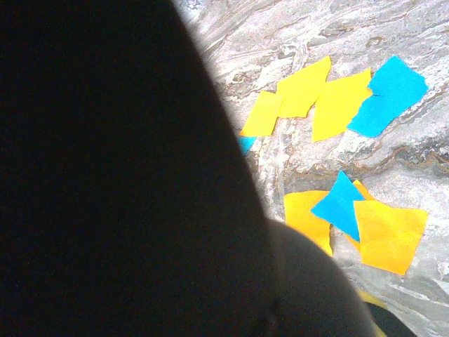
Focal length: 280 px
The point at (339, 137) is 0.0 cm above the table.
